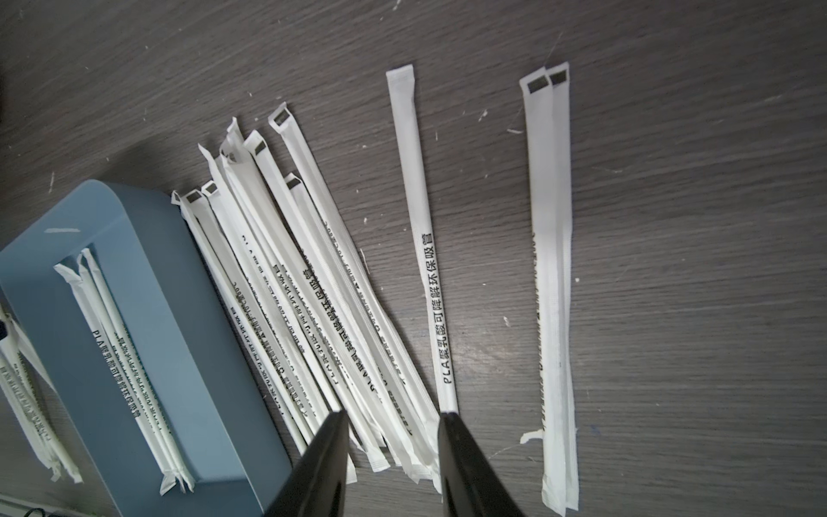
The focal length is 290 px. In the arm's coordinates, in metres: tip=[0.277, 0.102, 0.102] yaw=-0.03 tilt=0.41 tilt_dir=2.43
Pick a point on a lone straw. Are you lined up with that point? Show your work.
Lone straw: pixel (430, 286)
Where the gripper would land: (451, 315)
Gap right in the picture ≈ -0.013 m
Gap up in the picture ≈ 0.018 m
Picture right, in the arm's axes = (cos(yaw), sin(yaw)) = (cos(-0.03), sin(-0.03)) = (1.000, -0.030)
Picture up, in the arm's axes = (-sin(yaw), cos(yaw)) = (0.030, 1.000)
Move = gap right · picture right + gap up · picture up = -0.013 · (1.000, -0.030) + 0.018 · (0.030, 1.000) = (-0.012, 0.018) m
New position = tip + move = (0.277, 0.102) + (-0.012, 0.018) = (0.265, 0.120) m
Length of the move = √((-0.012)² + 0.018²) = 0.022 m
Lined up (within 0.02 m)? 0.022 ≥ 0.02, so no
